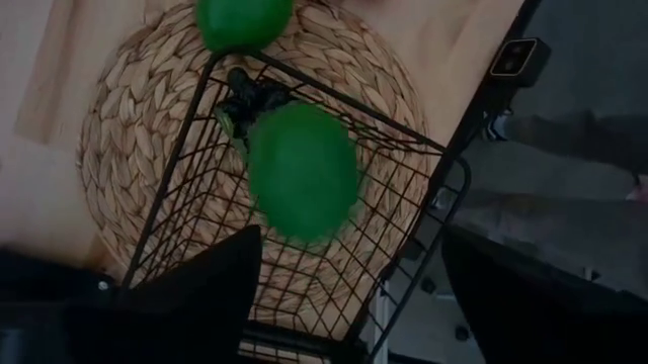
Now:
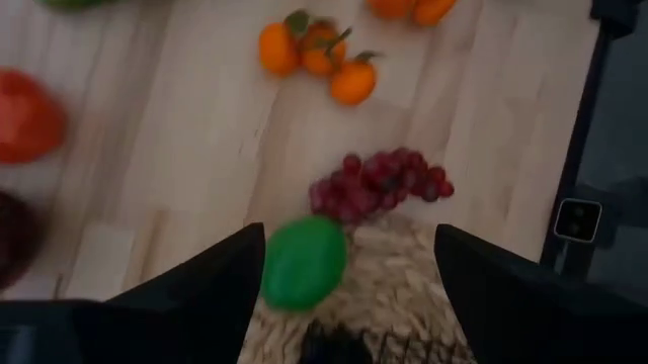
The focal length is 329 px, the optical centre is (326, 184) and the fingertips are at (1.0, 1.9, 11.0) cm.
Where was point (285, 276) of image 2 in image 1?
[227, 4]
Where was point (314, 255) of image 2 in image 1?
out of view
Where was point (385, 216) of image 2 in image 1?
[336, 6]
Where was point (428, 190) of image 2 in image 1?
out of view
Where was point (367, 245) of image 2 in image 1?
[314, 30]
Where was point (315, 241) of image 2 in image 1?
out of view
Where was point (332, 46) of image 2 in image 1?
out of view
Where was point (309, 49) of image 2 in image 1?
out of view
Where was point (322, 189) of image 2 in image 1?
out of view
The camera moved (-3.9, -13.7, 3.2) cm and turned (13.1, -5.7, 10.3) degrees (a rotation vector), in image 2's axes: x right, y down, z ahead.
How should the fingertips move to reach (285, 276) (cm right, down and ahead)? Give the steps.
In image 1: (227, 4)
Lens distortion: small
Corrected for the turn = (227, 4) rotated by (-13.1, 5.7, -10.3) degrees = (248, 110)
Shift in y = 110 − 276 = -166 px
Pixels from centre = 110 − 184 = -74 px
Depth = (focal length × move down − pixels from centre × move ahead) ÷ shift = (329 × (-13.7) − (-74) × 3.2) ÷ (-166) = (-4507.3 − (-236.8)) ÷ (-166) = -4270.5 ÷ (-166) = 25.7 cm
Right of the camera = (x − centre x) × depth ÷ focal length = (285 − 326) × 25.7 ÷ 329 = -3.2 cm
Down from the camera = (y − centre y) × depth ÷ focal length = (276 − 184) × 25.7 ÷ 329 = 7.2 cm
From the fingertips = (right, down, depth) − fingertips = (-3.2, 7.2, 25.7) − (1.0, 1.9, 11.0) = (-4.2, 5.3, 14.7) cm
Between the fingers? no
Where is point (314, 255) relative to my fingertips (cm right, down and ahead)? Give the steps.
In image 1: out of view, so can't triangulate
Depth by eye ≈ 25.8 cm
Right of the camera = (x − centre x) × depth ÷ focal length = (314 − 326) × 25.8 ÷ 329 = -0.9 cm
Down from the camera = (y − centre y) × depth ÷ focal length = (255 − 184) × 25.8 ÷ 329 = 5.6 cm
From the fingertips = (right, down, depth) − fingertips = (-0.9, 5.6, 25.8) − (1.0, 1.9, 11.0) = (-1.9, 3.7, 14.8) cm
Between the fingers? no
